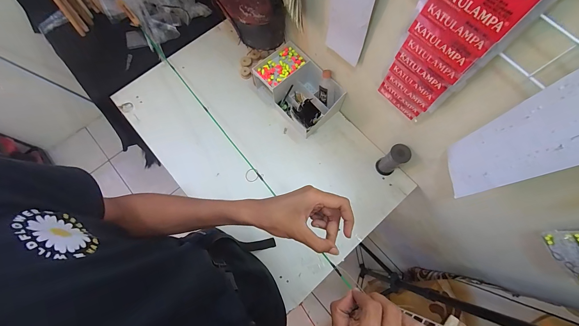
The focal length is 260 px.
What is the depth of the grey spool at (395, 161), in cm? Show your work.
Edge pixels: (379, 173), (408, 146)
True size ≈ 10.3 cm
Size in the image = √((408 − 379)² + (173 − 146)²) = 40 px
Depth = focal length × true size ÷ size in the image = 260 × 10.3 ÷ 40 = 67.0 cm
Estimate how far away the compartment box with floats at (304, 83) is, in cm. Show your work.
Edge pixels: (264, 58), (329, 118)
True size ≈ 25.7 cm
Size in the image = √((329 − 264)² + (118 − 58)²) = 88 px
Depth = focal length × true size ÷ size in the image = 260 × 25.7 ÷ 88 = 75.9 cm
